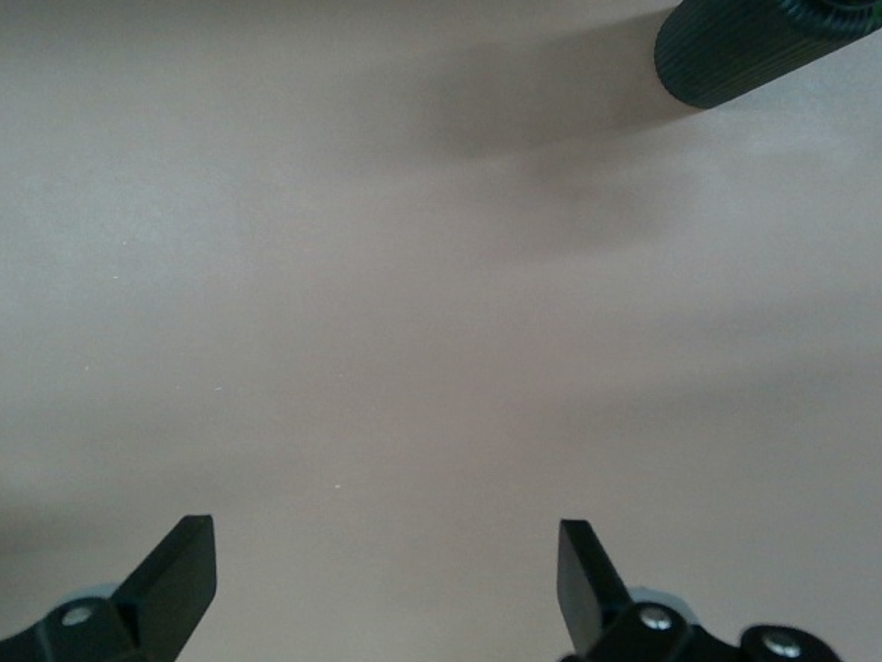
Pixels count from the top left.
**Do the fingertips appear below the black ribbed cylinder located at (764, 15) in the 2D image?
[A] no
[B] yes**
[B] yes

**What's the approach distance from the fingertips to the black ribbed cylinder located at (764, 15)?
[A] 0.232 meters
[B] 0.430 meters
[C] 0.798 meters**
[A] 0.232 meters

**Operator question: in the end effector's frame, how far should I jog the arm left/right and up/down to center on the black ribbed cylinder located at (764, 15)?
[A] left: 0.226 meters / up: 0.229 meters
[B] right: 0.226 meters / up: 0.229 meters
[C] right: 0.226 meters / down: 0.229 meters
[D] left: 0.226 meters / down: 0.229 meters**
[B] right: 0.226 meters / up: 0.229 meters

